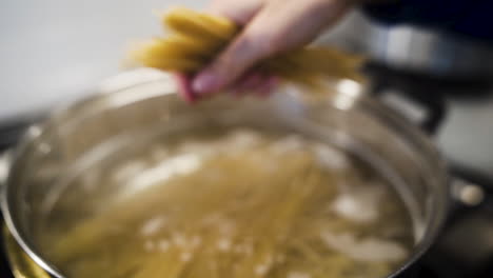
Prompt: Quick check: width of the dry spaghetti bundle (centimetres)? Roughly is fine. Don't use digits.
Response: Four centimetres.

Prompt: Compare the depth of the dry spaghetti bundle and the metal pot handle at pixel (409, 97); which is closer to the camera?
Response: The dry spaghetti bundle.

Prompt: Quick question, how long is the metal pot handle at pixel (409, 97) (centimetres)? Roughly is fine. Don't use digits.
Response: Ten centimetres.

